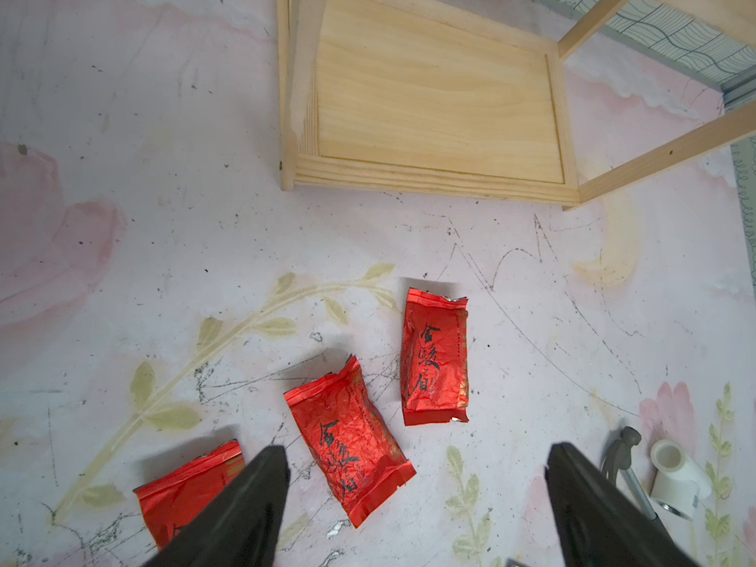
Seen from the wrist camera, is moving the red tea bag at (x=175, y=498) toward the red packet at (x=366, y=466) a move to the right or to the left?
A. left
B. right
B

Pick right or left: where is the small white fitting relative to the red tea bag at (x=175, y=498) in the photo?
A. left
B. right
B

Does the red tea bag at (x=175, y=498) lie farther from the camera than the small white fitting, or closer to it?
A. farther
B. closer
B

